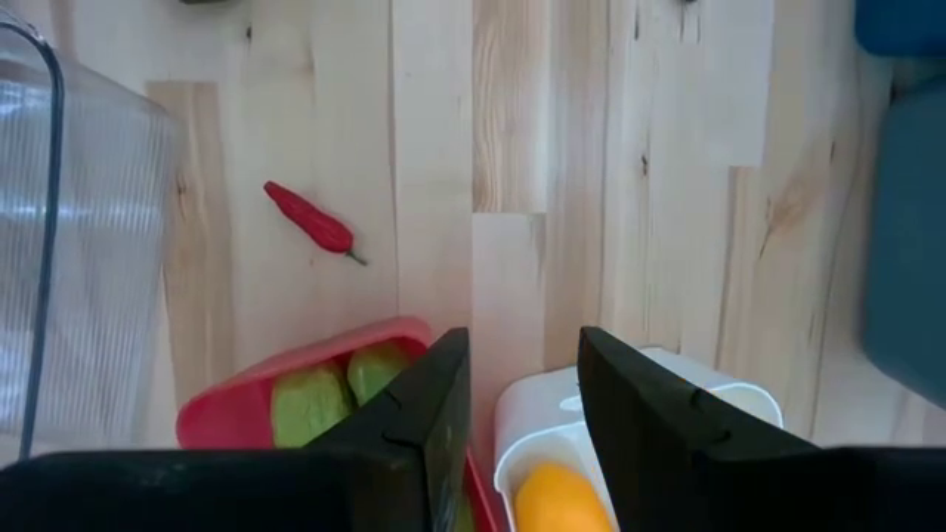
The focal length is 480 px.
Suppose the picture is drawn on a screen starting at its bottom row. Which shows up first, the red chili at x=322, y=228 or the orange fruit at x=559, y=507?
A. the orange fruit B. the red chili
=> A.
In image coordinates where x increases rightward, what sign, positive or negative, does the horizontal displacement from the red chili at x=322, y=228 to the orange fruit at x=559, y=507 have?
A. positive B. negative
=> A.
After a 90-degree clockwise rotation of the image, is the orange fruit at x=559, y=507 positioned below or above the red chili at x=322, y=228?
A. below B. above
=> A.
